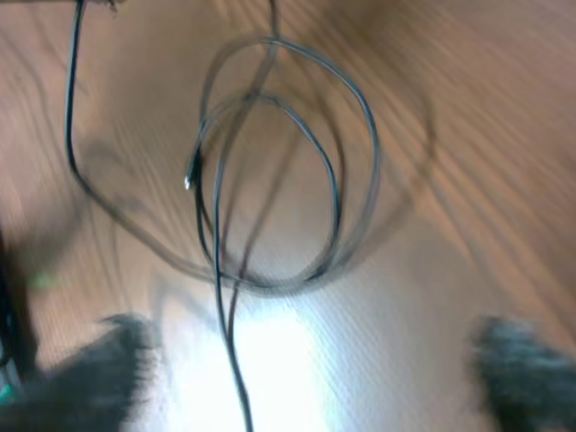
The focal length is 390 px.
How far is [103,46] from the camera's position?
49.5cm

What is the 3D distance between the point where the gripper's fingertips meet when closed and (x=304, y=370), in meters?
0.220

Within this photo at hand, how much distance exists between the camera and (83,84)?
491mm

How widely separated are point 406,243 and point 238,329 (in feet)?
0.509

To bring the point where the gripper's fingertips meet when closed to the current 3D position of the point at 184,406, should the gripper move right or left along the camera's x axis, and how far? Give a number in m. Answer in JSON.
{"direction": "left", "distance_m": 0.090}

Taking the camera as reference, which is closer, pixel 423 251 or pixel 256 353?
pixel 423 251

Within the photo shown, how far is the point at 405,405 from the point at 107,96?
45.0 centimetres

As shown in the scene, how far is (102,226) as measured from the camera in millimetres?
419

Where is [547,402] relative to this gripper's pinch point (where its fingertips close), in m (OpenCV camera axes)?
(0.043, -0.001, -0.028)

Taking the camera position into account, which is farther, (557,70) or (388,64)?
(388,64)

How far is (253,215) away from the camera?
0.349m

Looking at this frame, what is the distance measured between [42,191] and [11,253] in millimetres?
81

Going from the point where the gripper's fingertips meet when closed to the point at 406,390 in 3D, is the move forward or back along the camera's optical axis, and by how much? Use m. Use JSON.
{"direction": "forward", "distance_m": 0.172}

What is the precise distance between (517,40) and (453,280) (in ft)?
0.638

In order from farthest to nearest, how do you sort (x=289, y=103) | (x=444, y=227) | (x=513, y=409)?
(x=289, y=103) → (x=444, y=227) → (x=513, y=409)

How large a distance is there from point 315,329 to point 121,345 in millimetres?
234

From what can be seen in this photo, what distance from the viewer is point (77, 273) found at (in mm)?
416

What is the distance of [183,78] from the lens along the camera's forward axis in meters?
0.426

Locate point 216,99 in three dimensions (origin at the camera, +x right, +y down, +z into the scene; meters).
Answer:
(-0.072, -0.120, 0.399)

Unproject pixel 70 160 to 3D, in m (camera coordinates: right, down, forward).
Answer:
(-0.256, -0.066, 0.464)

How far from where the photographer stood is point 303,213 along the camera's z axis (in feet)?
1.084

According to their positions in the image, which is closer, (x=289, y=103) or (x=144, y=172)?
(x=289, y=103)

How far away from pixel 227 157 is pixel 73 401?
1.056 feet

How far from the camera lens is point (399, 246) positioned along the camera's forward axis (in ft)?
0.961

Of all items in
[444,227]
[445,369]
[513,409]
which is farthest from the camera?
[444,227]

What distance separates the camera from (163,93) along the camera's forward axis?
0.432 meters

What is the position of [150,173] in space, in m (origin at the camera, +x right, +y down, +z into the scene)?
(-0.143, -0.045, 0.410)
